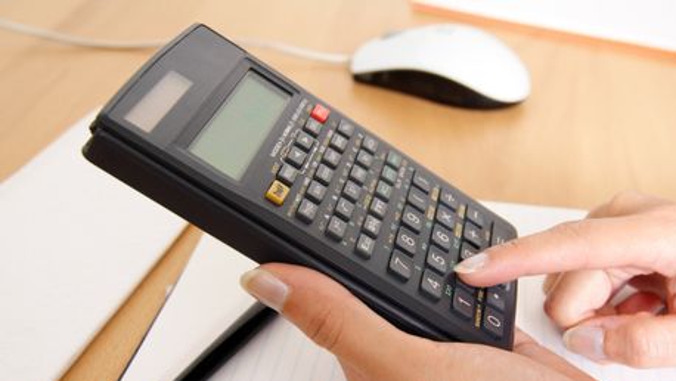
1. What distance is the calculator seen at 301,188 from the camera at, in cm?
Measured from the camera, the calculator seen at 301,188 is 27.1 centimetres away.
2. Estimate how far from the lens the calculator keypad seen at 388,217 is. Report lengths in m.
The distance from the camera to the calculator keypad seen at 388,217 is 0.289 metres.
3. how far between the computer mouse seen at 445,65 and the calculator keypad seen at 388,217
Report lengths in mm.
Measured in 3D, the distance from the computer mouse seen at 445,65 to the calculator keypad seen at 388,217 is 161 millimetres.
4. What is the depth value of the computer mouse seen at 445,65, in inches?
From the lens, the computer mouse seen at 445,65 is about 16.7 inches away.
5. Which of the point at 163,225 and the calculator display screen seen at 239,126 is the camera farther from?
As for the point at 163,225 and the calculator display screen seen at 239,126, the farther away is the point at 163,225.
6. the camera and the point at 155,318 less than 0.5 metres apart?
yes
